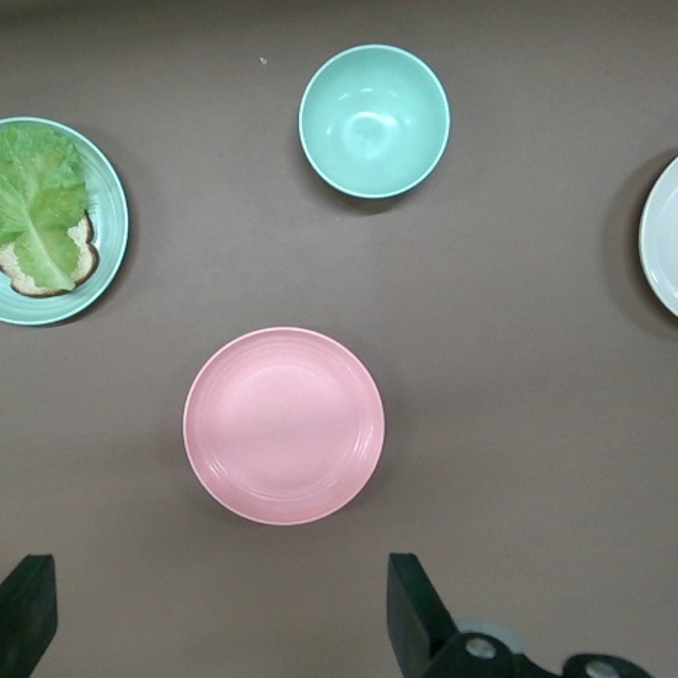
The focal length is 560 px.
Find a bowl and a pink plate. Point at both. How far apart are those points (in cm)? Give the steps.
Bowl: at (375, 115), depth: about 54.7 cm
Pink plate: at (285, 407), depth: about 57.8 cm
Offset across the image: about 30.0 cm
Depth offset = 57.8 - 54.7 = 3.1 cm
Straight-line distance = sqrt(offset across the image^2 + depth offset^2) = sqrt(30.0^2 + 3.1^2) = 30.2 cm
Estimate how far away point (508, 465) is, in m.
0.58
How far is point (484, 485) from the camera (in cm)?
58.0
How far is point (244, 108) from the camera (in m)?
0.56
